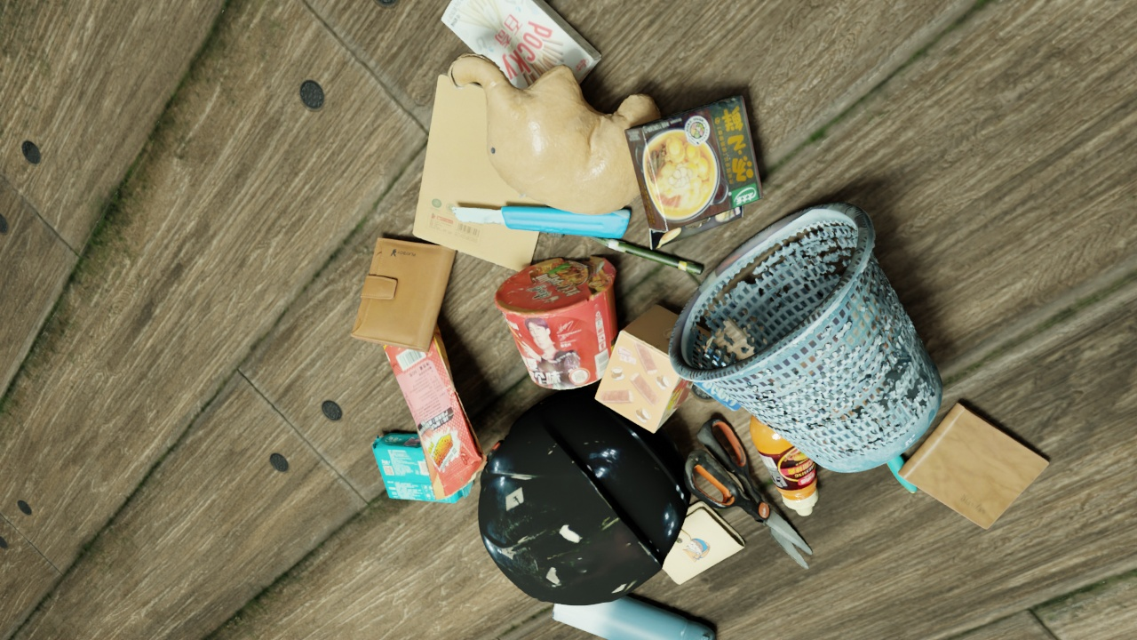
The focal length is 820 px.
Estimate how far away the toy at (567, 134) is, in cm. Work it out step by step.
Edges: (450, 64), (658, 118)
Real size across the view ≈ 21.5 cm
Size in the image = √((658 − 450)² + (118 − 64)²) = 215 px
Distance from the camera = focal length × real size / size in the image = 820 × 21.5 / 215 = 82.0 cm
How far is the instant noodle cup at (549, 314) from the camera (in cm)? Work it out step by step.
Edges: (557, 257), (556, 390)
Real size across the view ≈ 14.9 cm
Size in the image = √((557 − 556)² + (390 − 257)²) = 133 px
Distance from the camera = focal length × real size / size in the image = 820 × 14.9 / 133 = 91.9 cm
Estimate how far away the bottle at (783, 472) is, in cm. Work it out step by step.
Edges: (753, 416), (804, 516)
Real size across the view ≈ 12.8 cm
Size in the image = √((804 − 753)² + (516 − 416)²) = 112 px
Distance from the camera = focal length × real size / size in the image = 820 × 12.8 / 112 = 93.7 cm
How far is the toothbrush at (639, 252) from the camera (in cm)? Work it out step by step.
Edges: (588, 237), (703, 272)
Real size across the view ≈ 13.5 cm
Size in the image = √((703 − 588)² + (272 − 237)²) = 120 px
Distance from the camera = focal length × real size / size in the image = 820 × 13.5 / 120 = 92.2 cm
